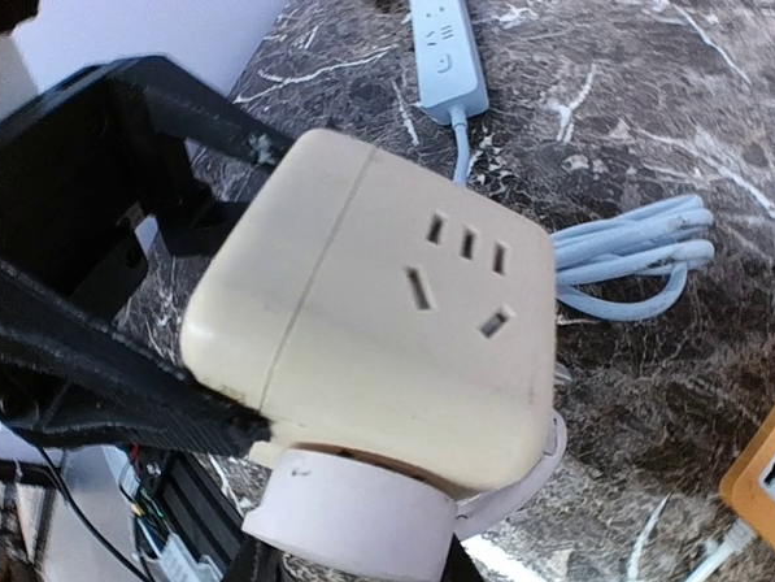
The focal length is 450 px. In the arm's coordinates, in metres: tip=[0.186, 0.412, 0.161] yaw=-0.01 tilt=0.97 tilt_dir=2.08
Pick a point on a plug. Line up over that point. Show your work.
Plug: at (451, 78)
Where the gripper would land: (364, 538)
Offset right in the picture ≈ -0.009 m, ignoring height (the point only appears right of the landing spot because of the viewpoint)
Offset up in the picture ≈ 0.265 m
Picture right, in the arm's axes = (cos(yaw), sin(yaw)) = (cos(-0.01), sin(-0.01)) = (1.000, -0.010)
Picture up, in the arm's axes = (-sin(yaw), cos(yaw)) = (0.010, 1.000)
Move = offset right × picture right + offset up × picture up = -0.009 × (1.000, -0.010) + 0.265 × (0.010, 1.000) = (-0.006, 0.265) m
New position = tip + move = (0.186, 0.412) + (-0.006, 0.265) = (0.180, 0.677) m
Distance to move = √((-0.006)² + 0.265²) = 0.265 m
Lined up before moving (within 0.02 m)? 0.265 ≥ 0.02, so no
